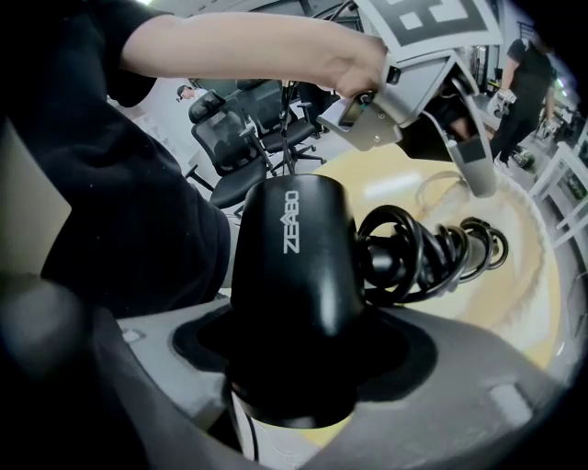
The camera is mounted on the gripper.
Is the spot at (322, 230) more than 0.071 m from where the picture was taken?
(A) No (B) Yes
B

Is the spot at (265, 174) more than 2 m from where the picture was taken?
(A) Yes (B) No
B

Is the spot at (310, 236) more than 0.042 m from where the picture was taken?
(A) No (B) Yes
B

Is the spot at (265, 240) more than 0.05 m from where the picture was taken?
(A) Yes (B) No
A

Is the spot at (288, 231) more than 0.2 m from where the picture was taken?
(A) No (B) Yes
A

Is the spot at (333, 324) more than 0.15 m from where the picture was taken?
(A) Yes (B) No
B

